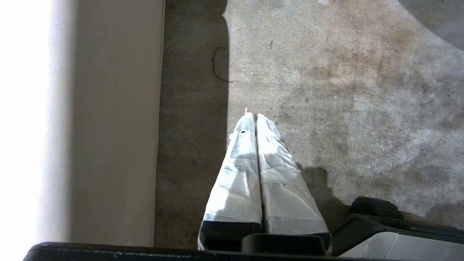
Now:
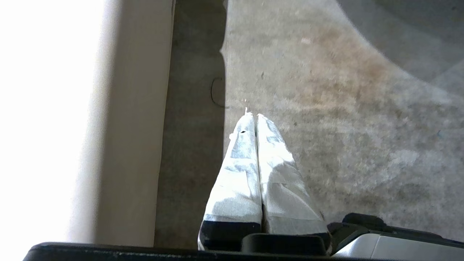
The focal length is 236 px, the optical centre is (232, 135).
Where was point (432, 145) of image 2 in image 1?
[460, 124]
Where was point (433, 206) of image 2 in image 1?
[451, 190]
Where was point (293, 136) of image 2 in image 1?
[304, 114]
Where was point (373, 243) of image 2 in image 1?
[389, 242]
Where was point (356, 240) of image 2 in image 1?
[370, 239]
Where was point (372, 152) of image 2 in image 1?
[390, 132]
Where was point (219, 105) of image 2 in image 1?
[222, 79]
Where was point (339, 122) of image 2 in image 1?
[355, 98]
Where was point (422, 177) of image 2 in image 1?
[443, 159]
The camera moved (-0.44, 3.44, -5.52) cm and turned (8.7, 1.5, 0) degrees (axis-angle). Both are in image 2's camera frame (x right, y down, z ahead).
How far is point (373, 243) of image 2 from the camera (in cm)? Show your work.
In image 1: (389, 242)
Lens distortion: small
Corrected for the turn = (389, 242) rotated by (-8.7, -1.5, 0) degrees = (393, 286)
Disparity in y = 286 - 243 = 43 px
Pixels from centre = 286 - 135 = 151 px
Depth = (focal length * move down - pixels from centre * move ahead) / disparity = (236 * 3.44 - 151 * (-5.52)) / 43 = (811.84 - (-833.52)) / 43 = 1645.36 / 43 = 38.3 cm
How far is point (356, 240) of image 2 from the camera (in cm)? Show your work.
In image 1: (370, 239)
Lens distortion: small
Corrected for the turn = (370, 239) rotated by (-8.7, -1.5, 0) degrees = (373, 283)
Disparity in y = 283 - 240 = 43 px
Pixels from centre = 283 - 135 = 148 px
Depth = (focal length * move down - pixels from centre * move ahead) / disparity = (236 * 3.44 - 148 * (-5.52)) / 43 = (811.84 - (-816.96)) / 43 = 1628.8 / 43 = 37.9 cm
